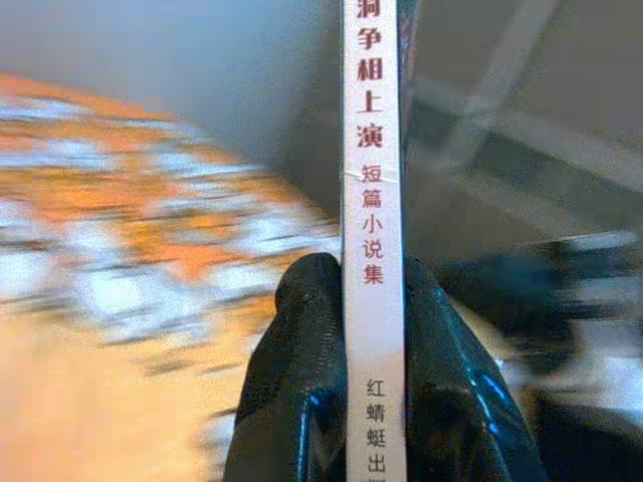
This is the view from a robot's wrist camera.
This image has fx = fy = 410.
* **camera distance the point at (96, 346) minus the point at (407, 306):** 274 mm
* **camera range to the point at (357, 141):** 70 mm
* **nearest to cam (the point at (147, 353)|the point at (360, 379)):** the point at (360, 379)
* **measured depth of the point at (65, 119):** 822 mm
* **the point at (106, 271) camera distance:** 464 mm
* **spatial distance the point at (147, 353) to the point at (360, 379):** 342 mm
